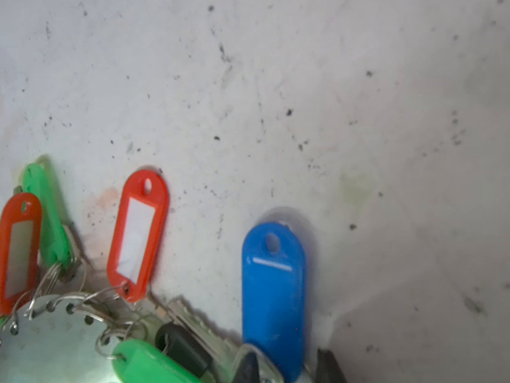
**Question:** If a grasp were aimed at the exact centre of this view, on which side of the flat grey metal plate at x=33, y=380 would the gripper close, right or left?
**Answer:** right

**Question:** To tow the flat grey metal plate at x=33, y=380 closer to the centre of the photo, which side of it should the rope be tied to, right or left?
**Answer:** right

